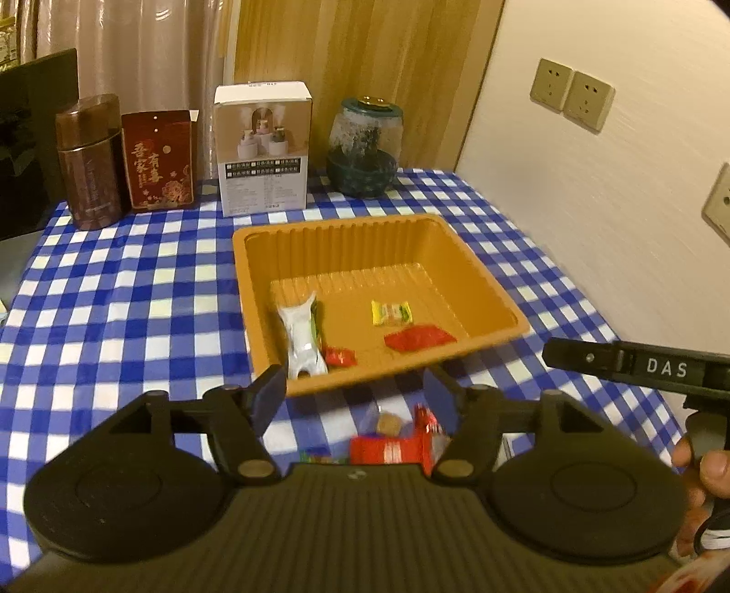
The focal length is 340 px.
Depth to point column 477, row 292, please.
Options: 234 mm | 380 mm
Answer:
380 mm
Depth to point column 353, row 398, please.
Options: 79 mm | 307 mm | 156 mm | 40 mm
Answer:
307 mm
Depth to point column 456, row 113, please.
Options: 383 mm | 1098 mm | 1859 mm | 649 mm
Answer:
649 mm
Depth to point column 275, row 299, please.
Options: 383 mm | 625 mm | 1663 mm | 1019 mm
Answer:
383 mm
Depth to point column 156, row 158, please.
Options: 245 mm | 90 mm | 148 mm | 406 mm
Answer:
406 mm
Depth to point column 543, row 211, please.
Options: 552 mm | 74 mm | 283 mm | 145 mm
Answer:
552 mm
